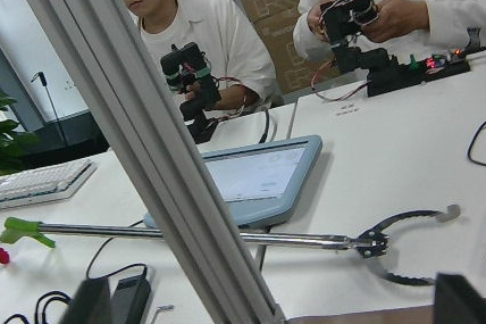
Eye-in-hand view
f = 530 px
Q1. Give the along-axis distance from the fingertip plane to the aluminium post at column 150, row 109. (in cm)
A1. 27 centimetres

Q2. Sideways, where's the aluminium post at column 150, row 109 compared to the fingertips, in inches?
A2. left by 3 inches

